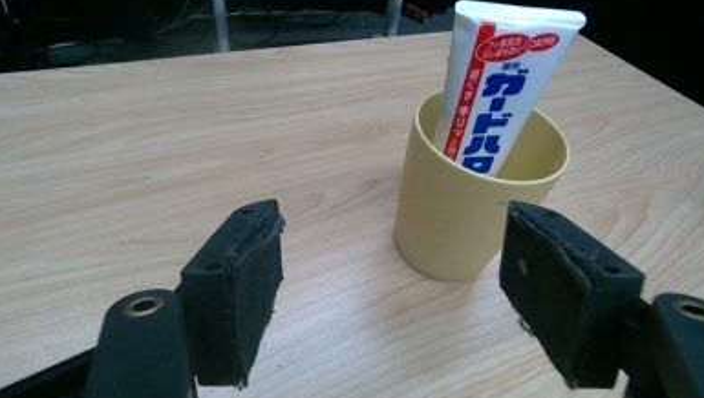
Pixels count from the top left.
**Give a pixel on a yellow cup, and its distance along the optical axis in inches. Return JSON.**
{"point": [474, 201], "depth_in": 8}

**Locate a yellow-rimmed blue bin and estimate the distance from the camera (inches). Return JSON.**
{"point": null, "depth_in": null}

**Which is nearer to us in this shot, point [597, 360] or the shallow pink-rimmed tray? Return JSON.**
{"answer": null}

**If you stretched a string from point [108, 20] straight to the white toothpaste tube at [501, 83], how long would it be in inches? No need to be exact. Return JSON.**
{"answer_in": 65}

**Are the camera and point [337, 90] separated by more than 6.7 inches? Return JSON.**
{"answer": true}

